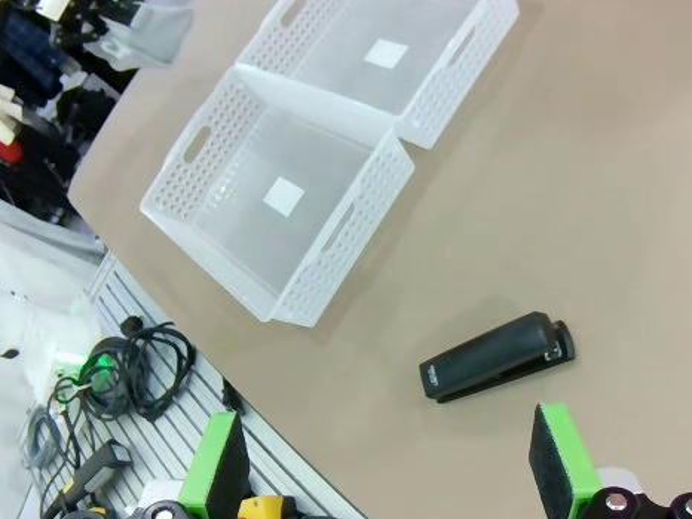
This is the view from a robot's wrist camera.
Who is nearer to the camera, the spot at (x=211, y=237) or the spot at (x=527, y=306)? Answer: The spot at (x=527, y=306).
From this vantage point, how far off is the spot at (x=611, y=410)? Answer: 360 mm.
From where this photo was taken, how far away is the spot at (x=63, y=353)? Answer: 864 mm.
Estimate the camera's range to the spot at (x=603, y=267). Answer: 399 mm.
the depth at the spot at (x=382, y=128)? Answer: 500 mm.
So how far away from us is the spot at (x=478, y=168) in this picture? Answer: 493 mm.
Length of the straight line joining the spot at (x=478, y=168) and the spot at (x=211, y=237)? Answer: 341 mm.
